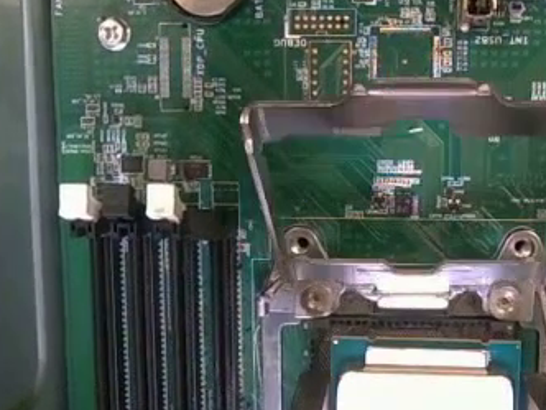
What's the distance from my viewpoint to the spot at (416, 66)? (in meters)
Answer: roughly 0.155 m
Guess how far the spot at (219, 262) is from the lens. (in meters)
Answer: roughly 0.167 m
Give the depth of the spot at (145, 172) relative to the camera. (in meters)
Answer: roughly 0.170 m
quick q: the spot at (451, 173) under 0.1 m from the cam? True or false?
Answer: false
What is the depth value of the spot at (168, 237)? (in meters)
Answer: roughly 0.165 m
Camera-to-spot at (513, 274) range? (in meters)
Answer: roughly 0.151 m
